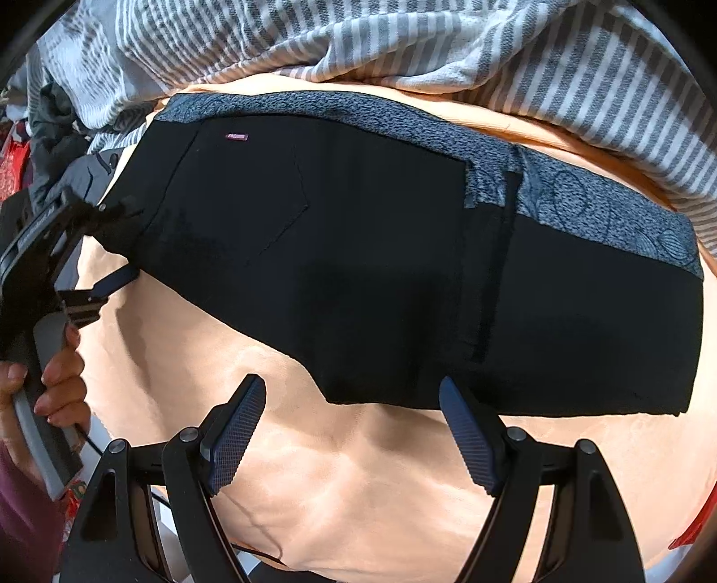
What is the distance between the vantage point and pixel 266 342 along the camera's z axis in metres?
0.182

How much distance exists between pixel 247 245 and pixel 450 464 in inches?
7.97

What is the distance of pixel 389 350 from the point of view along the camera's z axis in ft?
0.513

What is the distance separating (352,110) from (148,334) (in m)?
0.254

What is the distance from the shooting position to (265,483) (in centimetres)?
17.8

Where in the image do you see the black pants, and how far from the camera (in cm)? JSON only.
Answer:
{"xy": [403, 250], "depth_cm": 15.7}

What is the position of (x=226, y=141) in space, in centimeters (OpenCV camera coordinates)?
(-10.3, -13.4, 18.0)

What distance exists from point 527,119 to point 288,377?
0.276 metres

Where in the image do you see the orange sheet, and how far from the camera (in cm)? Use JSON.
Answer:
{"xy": [358, 470], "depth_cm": 17.0}

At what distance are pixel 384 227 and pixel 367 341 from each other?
68 millimetres

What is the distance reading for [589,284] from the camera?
120 mm

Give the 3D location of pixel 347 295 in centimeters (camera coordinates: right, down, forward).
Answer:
(-0.4, -0.6, 16.1)

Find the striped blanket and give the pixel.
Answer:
(403, 40)

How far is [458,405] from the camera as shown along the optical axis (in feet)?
0.317

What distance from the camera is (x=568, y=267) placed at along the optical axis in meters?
0.124

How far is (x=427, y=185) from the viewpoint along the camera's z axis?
157mm

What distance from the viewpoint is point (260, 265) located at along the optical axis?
0.173 meters
